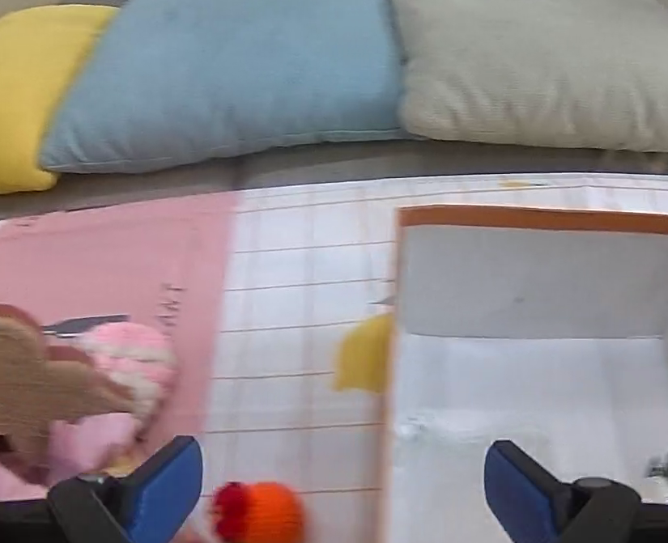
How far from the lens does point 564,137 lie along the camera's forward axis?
603 millimetres

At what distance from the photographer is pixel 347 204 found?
0.579 metres

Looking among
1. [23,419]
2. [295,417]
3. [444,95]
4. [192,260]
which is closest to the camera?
[23,419]

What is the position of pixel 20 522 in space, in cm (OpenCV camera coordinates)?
(-4.7, 3.7, 7.6)

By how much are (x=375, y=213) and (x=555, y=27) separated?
0.329 meters

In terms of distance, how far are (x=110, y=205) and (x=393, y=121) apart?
0.328 metres

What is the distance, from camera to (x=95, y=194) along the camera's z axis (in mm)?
666

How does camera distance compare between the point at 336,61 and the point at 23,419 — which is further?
the point at 336,61

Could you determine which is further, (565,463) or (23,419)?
(565,463)

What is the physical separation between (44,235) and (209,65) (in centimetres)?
26.1

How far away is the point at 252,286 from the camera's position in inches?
19.98

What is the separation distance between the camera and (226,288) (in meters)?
0.508

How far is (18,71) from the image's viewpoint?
70.9cm

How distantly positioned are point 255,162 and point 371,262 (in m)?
0.242

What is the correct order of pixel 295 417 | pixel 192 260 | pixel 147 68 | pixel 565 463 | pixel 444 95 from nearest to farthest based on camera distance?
pixel 565 463 < pixel 295 417 < pixel 192 260 < pixel 444 95 < pixel 147 68

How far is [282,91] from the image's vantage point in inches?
24.71

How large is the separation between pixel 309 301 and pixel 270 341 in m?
0.050

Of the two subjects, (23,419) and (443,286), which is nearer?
(23,419)

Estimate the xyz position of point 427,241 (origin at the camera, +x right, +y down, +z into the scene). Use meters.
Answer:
(0.060, -0.019, 0.384)

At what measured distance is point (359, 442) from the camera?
38.2 cm

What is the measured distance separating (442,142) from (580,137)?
153mm

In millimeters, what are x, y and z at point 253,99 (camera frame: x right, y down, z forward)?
(-86, -184, 627)

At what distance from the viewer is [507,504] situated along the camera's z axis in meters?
0.113
